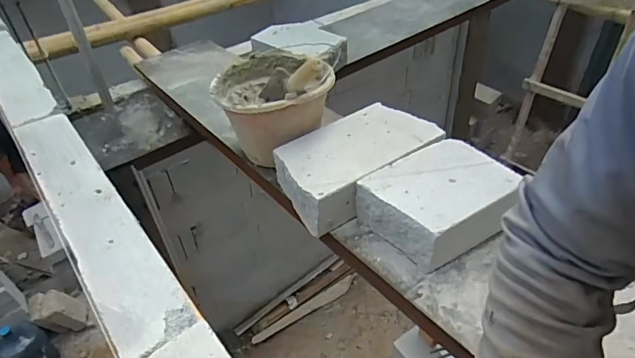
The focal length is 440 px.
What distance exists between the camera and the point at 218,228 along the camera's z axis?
2414 mm

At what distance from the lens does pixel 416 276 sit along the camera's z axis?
0.801 metres

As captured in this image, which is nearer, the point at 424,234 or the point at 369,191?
the point at 424,234

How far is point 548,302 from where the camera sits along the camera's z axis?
31.0 cm

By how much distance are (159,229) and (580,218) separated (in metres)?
2.108

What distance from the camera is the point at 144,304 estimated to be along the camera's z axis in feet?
1.693

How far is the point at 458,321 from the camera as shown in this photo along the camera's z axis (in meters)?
0.721

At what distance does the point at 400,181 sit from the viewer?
85.1 cm

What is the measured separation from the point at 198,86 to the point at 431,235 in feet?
3.118

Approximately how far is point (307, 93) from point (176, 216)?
145.7 cm

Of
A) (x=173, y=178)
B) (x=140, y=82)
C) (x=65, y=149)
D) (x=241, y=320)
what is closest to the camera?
(x=65, y=149)

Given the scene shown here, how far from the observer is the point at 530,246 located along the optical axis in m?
0.324

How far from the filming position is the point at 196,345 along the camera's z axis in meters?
0.472

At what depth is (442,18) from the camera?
188.3 centimetres

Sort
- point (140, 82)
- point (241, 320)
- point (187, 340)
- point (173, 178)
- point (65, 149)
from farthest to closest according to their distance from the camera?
point (241, 320) → point (173, 178) → point (140, 82) → point (65, 149) → point (187, 340)

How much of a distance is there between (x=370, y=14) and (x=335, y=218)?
1.289 meters

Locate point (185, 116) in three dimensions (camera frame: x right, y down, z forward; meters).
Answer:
(-0.413, -0.194, 1.377)

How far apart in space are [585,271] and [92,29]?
2.012 m

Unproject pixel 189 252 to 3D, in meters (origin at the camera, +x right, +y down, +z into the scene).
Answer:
(-0.688, 0.395, 2.375)

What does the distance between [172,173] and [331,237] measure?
1317mm

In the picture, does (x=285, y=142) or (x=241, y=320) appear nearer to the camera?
(x=285, y=142)

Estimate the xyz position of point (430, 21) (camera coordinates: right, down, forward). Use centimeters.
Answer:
(47.5, -66.5, 186.3)

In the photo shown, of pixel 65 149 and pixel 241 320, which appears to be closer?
pixel 65 149
